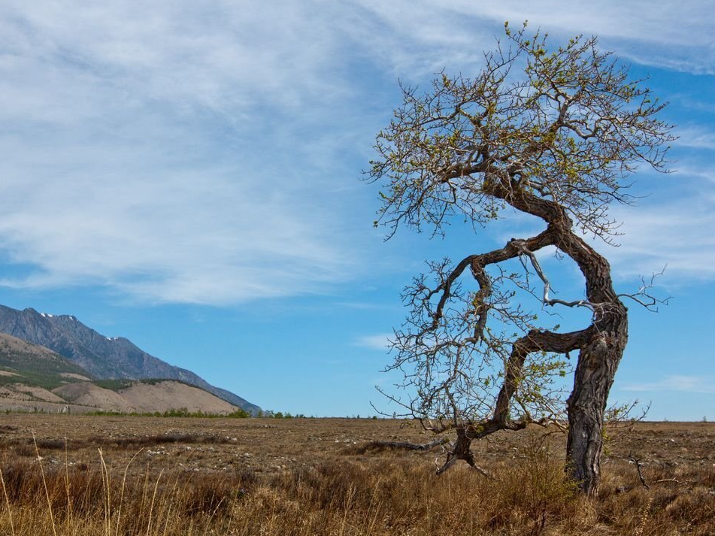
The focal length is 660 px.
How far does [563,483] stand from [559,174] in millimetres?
6051

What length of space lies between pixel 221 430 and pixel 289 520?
4004 centimetres

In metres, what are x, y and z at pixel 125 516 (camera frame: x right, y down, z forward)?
(-3.41, 3.64, 9.54)

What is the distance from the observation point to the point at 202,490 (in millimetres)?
12103

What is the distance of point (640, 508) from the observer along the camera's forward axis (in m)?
12.1

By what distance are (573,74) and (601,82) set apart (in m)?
0.67

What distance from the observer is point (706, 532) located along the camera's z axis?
1108 centimetres

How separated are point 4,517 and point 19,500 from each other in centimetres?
174

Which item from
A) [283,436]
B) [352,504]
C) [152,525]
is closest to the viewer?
[152,525]

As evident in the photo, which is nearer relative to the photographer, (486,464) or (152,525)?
(152,525)

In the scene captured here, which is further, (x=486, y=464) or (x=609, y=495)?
(x=486, y=464)

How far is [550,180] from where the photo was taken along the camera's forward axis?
1367 centimetres

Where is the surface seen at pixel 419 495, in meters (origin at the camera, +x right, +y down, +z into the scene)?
(1.14, 4.22, 12.34)

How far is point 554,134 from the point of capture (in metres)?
13.9

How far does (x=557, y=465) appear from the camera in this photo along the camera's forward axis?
12242 mm

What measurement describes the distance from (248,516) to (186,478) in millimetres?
4387

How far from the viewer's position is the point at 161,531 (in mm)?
9492

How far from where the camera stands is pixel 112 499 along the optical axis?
1114 cm

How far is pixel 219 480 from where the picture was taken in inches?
521

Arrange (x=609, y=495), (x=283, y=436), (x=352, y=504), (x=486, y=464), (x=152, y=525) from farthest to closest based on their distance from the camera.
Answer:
1. (x=283, y=436)
2. (x=486, y=464)
3. (x=609, y=495)
4. (x=352, y=504)
5. (x=152, y=525)

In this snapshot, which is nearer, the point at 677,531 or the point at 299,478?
the point at 677,531

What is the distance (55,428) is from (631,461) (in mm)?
36688

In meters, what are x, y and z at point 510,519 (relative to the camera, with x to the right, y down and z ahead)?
(2.56, 4.22, 11.19)
